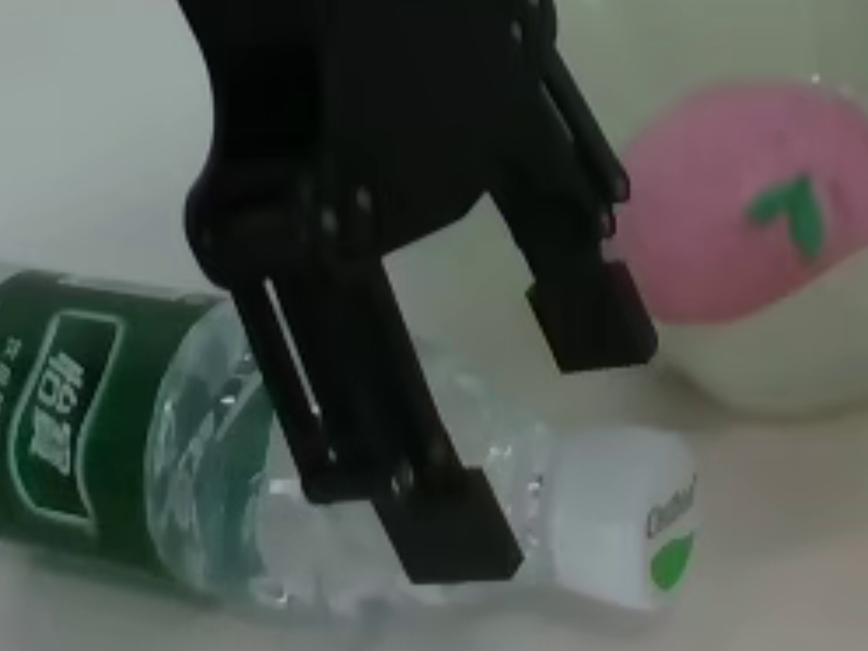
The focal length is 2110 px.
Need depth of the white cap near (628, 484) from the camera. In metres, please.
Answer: Estimated at 0.379 m.
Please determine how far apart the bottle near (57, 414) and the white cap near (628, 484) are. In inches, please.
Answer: Estimated: 4.5 in.
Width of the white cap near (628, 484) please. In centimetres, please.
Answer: Close to 2.7 cm.
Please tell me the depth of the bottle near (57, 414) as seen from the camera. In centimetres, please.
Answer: Roughly 42.5 cm from the viewpoint.
